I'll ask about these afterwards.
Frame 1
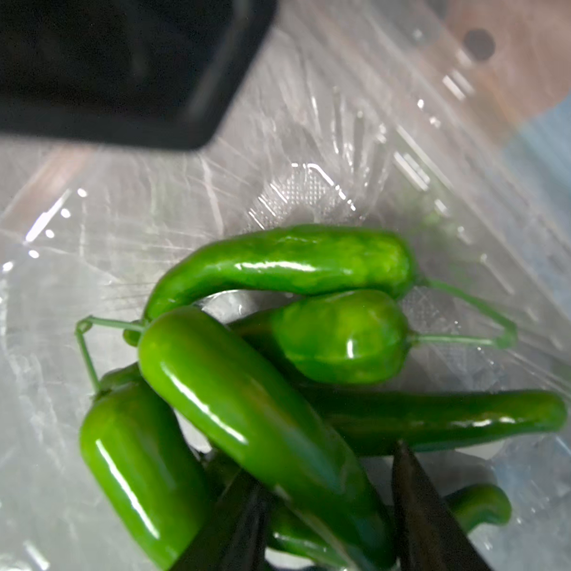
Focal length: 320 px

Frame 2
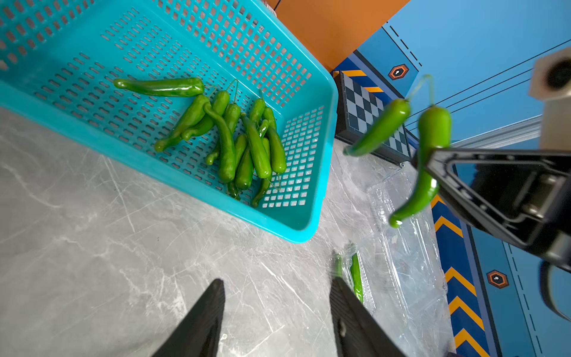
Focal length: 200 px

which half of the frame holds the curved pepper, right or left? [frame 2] left
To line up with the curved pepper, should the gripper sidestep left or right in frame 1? left
